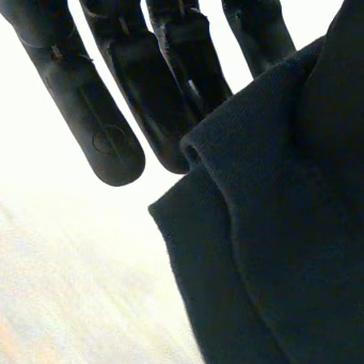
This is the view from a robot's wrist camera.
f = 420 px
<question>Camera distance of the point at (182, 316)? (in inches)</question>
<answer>20.6 inches.</answer>
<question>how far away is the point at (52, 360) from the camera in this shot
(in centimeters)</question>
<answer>51.6 centimeters.</answer>
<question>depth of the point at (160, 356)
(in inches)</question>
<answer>19.9 inches.</answer>
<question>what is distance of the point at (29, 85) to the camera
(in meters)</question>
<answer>0.683 meters.</answer>
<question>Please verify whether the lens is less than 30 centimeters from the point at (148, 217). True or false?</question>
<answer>False.</answer>
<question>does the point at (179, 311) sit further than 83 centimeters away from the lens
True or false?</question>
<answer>False.</answer>
